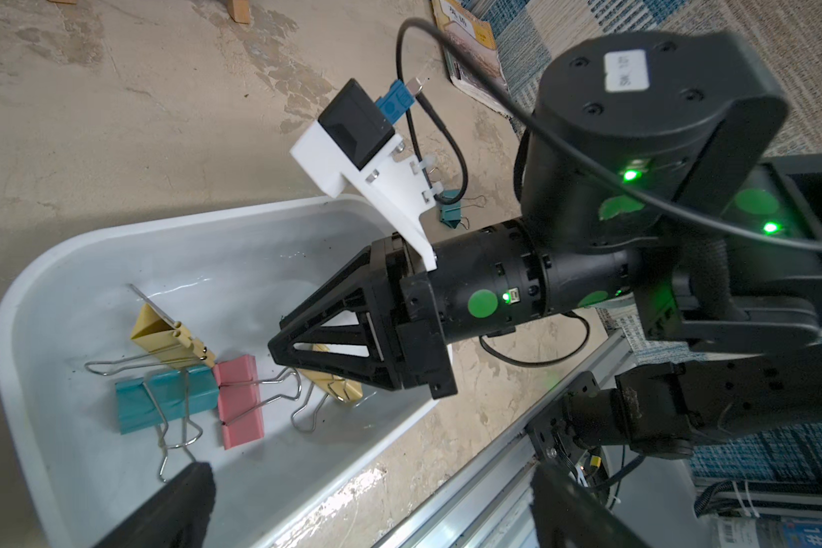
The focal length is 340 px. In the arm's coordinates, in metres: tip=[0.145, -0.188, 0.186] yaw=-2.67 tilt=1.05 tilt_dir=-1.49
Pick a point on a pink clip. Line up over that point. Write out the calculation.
Pink clip: pixel (239, 402)
Where the gripper would land: (236, 472)
Error right in the picture ~ -0.009 m
Error up in the picture ~ 0.038 m
Picture right, in the arm's axes = (cos(yaw), sin(yaw)) = (cos(-2.67), sin(-2.67)) = (-0.891, -0.454)
Picture up, in the arm's axes = (-sin(yaw), cos(yaw)) = (0.454, -0.891)
Move = error right * picture right + error up * picture up = -0.009 * (-0.891, -0.454) + 0.038 * (0.454, -0.891) = (0.025, -0.030) m
Goal = tip + move = (0.145, -0.188) + (0.025, -0.030) = (0.170, -0.218) m
Length of the move = sqrt(0.025**2 + (-0.030)**2) = 0.039 m
Already lined up (within 0.02 m)? 0.039 >= 0.02, so no
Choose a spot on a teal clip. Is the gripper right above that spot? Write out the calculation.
Teal clip: pixel (161, 398)
Where the gripper would land: (236, 472)
Error right in the picture ~ -0.052 m
Error up in the picture ~ 0.036 m
Picture right, in the arm's axes = (cos(yaw), sin(yaw)) = (cos(-2.67), sin(-2.67)) = (-0.891, -0.454)
Picture up, in the arm's axes = (-sin(yaw), cos(yaw)) = (0.454, -0.891)
Move = error right * picture right + error up * picture up = -0.052 * (-0.891, -0.454) + 0.036 * (0.454, -0.891) = (0.063, -0.008) m
Goal = tip + move = (0.145, -0.188) + (0.063, -0.008) = (0.208, -0.196) m
Length of the move = sqrt(0.063**2 + (-0.008)**2) = 0.064 m
Lined up (within 0.02 m)? 0.064 >= 0.02, so no
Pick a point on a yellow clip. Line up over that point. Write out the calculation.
Yellow clip: pixel (167, 335)
Where the gripper would land: (236, 472)
Error right in the picture ~ -0.058 m
Error up in the picture ~ 0.060 m
Picture right, in the arm's axes = (cos(yaw), sin(yaw)) = (cos(-2.67), sin(-2.67)) = (-0.891, -0.454)
Picture up, in the arm's axes = (-sin(yaw), cos(yaw)) = (0.454, -0.891)
Move = error right * picture right + error up * picture up = -0.058 * (-0.891, -0.454) + 0.060 * (0.454, -0.891) = (0.079, -0.027) m
Goal = tip + move = (0.145, -0.188) + (0.079, -0.027) = (0.224, -0.215) m
Length of the move = sqrt(0.079**2 + (-0.027)**2) = 0.083 m
Already lined up (within 0.02 m)? 0.083 >= 0.02, so no
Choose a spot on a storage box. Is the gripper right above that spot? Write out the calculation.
Storage box: pixel (16, 320)
Where the gripper would land: (236, 472)
Error right in the picture ~ -0.111 m
Error up in the picture ~ 0.052 m
Picture right, in the arm's axes = (cos(yaw), sin(yaw)) = (cos(-2.67), sin(-2.67)) = (-0.891, -0.454)
Picture up, in the arm's axes = (-sin(yaw), cos(yaw)) = (0.454, -0.891)
Move = error right * picture right + error up * picture up = -0.111 * (-0.891, -0.454) + 0.052 * (0.454, -0.891) = (0.123, 0.004) m
Goal = tip + move = (0.145, -0.188) + (0.123, 0.004) = (0.268, -0.184) m
Length of the move = sqrt(0.123**2 + 0.004**2) = 0.123 m
Lined up (within 0.02 m)? 0.123 >= 0.02, so no
